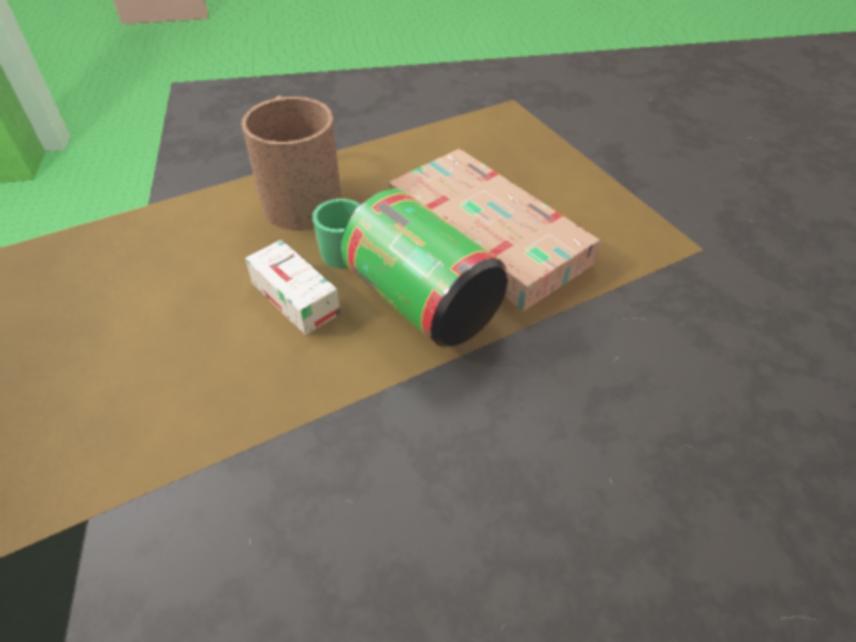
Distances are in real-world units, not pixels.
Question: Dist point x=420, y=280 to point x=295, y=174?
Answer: 16.1cm.

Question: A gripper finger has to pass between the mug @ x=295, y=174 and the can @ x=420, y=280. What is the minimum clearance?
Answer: 7.1cm.

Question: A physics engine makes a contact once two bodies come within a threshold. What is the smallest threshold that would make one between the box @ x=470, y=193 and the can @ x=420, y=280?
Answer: 1.5cm.

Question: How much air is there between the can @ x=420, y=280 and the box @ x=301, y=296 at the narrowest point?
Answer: 2.0cm.

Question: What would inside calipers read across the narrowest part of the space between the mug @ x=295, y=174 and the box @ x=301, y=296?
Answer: 4.4cm.

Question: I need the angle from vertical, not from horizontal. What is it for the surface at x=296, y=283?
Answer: 90°.

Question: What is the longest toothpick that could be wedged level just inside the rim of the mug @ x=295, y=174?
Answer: 6.6cm.

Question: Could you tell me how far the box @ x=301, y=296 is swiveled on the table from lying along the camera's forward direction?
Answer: 43°.

